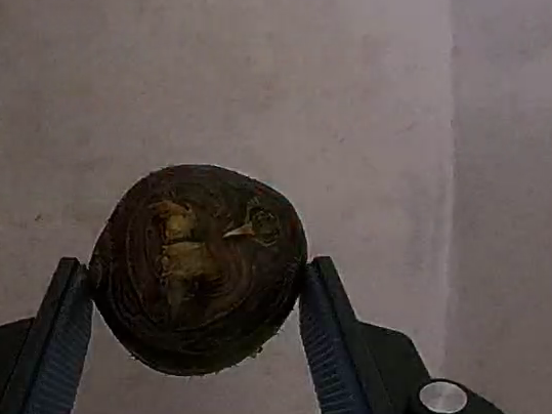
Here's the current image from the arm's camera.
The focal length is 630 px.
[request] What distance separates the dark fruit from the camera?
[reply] 110 mm
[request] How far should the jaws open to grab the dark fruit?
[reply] 39 mm
